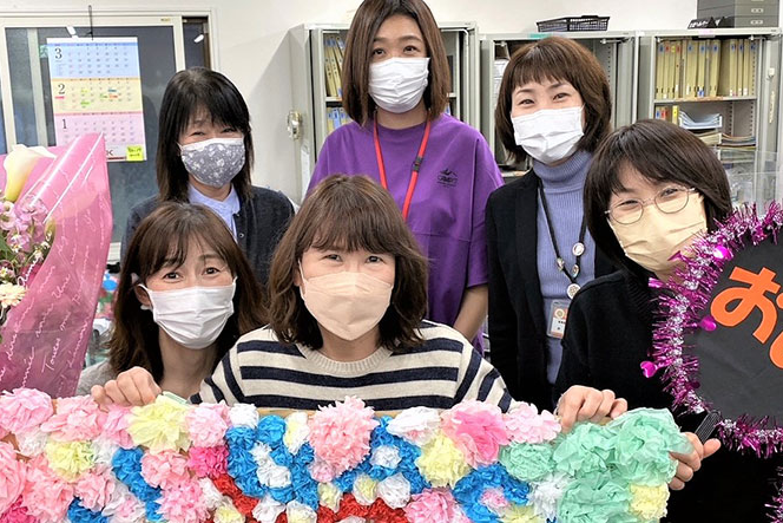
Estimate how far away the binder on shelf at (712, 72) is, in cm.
525.4
